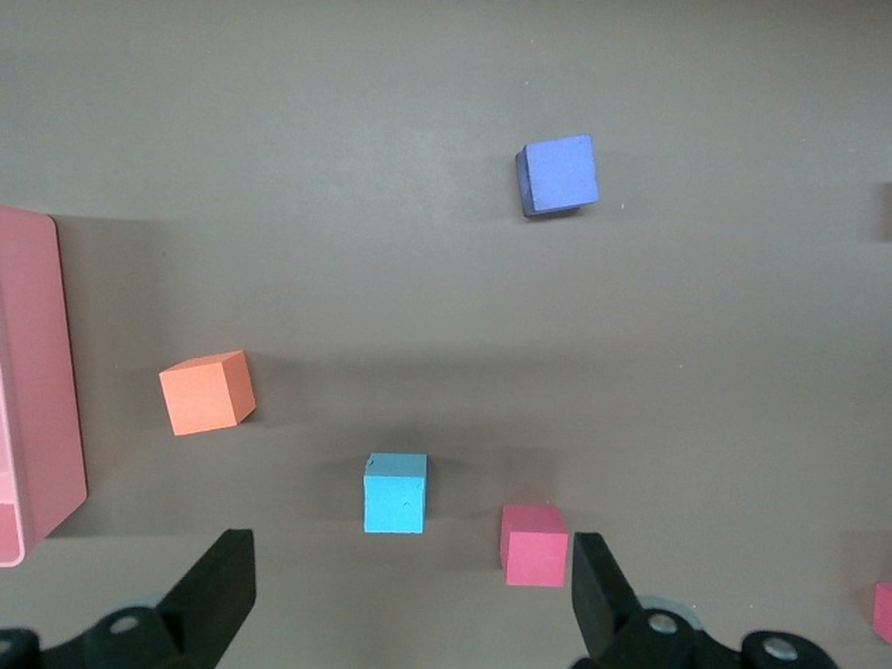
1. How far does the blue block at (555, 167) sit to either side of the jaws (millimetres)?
102 millimetres to the right.
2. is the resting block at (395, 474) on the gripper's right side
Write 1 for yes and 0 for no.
0
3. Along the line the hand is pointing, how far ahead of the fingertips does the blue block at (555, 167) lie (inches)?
12.9 inches.
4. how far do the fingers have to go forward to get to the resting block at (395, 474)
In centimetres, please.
34.7 centimetres.
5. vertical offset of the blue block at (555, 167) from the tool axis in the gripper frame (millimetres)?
186 millimetres up.
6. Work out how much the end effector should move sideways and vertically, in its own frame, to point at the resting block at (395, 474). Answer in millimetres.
43 millimetres to the left / 97 millimetres down.
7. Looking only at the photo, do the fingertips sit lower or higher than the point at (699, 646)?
Higher.
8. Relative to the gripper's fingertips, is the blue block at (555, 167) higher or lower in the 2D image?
Higher.
